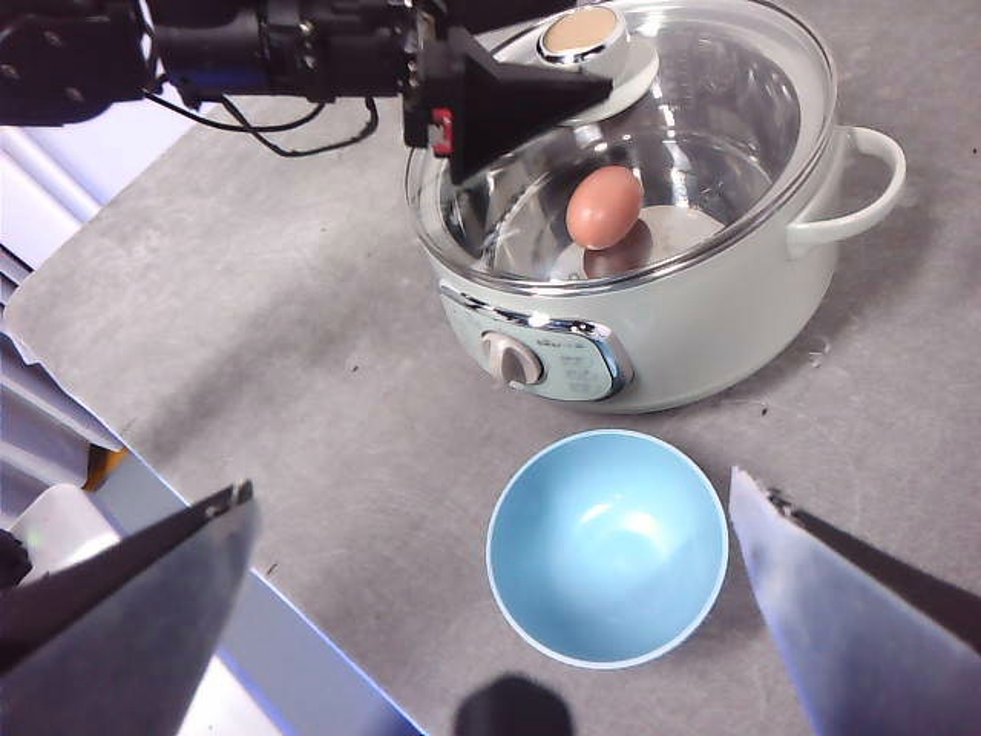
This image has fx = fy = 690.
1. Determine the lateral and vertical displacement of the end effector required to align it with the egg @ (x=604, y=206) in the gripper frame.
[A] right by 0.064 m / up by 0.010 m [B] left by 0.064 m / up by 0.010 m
[A] right by 0.064 m / up by 0.010 m
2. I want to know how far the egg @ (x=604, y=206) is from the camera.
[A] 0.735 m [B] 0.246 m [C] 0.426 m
[C] 0.426 m
